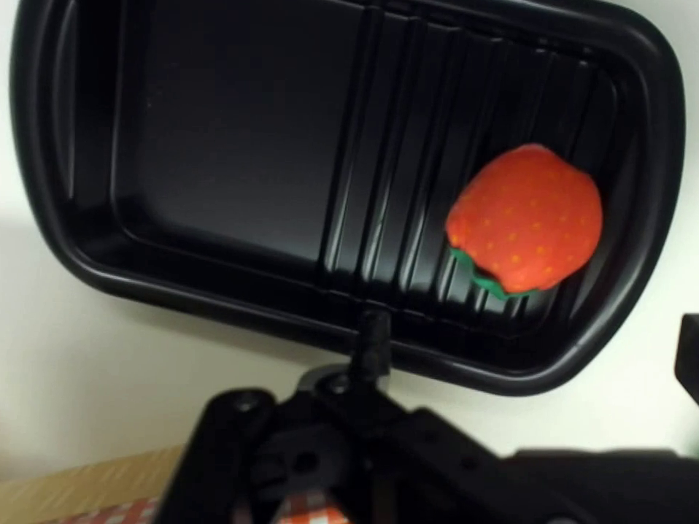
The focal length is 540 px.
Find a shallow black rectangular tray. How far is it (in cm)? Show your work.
Pixel: (258, 136)
Endpoints: (29, 196), (676, 196)
Span in pixels = 676 − 29 = 647 px
True span ≈ 25.1 cm
Depth = focal length × true span ÷ span in pixels = 540 × 25.1 ÷ 647 = 20.9 cm
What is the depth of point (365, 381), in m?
0.119
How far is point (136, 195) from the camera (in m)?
0.245
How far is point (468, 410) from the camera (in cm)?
25.6
